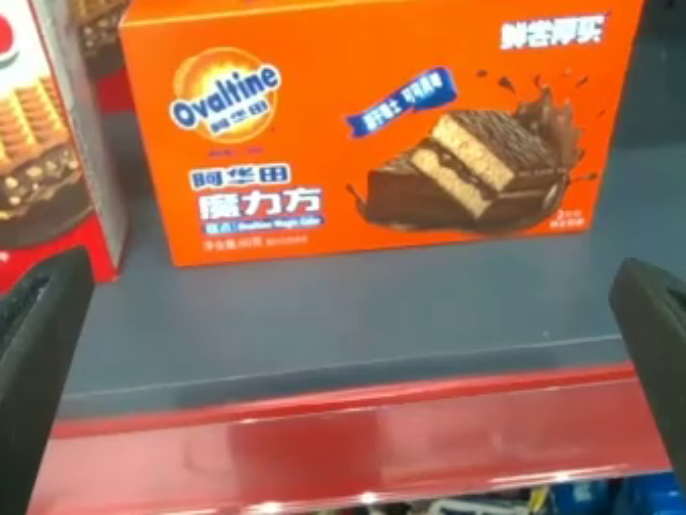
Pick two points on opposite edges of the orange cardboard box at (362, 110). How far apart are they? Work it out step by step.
Real size ~ 16.9 cm
Endpoints: (144, 130), (620, 88)
Size in the image = sqrt((620 - 144)**2 + (130 - 88)**2) = 478 px
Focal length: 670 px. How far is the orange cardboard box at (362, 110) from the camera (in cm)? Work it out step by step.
Distance from the camera = focal length * real size / size in the image = 670 * 16.9 / 478 = 23.7 cm
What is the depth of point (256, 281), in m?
0.264
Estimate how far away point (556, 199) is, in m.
0.263
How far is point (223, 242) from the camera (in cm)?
26.8
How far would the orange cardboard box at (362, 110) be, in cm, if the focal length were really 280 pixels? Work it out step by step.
Distance from the camera = focal length * real size / size in the image = 280 * 16.9 / 478 = 9.9 cm
